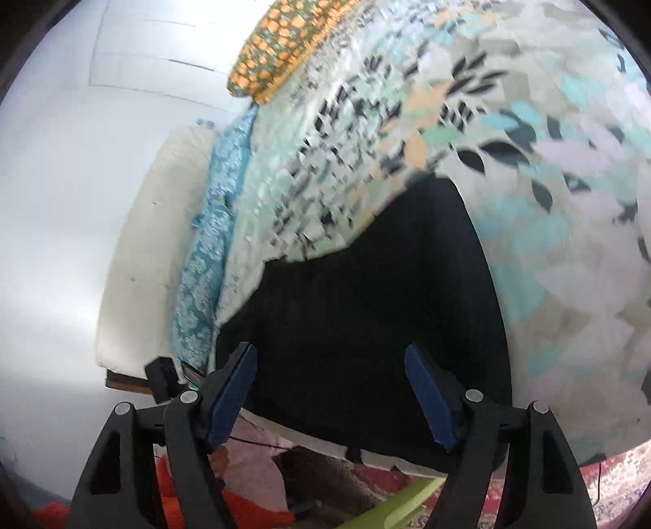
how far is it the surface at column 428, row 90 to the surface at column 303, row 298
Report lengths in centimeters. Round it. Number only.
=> 29
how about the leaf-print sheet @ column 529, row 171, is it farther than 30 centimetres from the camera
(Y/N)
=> N.
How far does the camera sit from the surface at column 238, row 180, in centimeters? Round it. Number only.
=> 98
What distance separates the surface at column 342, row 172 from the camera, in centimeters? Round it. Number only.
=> 34
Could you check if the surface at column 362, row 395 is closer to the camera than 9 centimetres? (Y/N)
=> N.
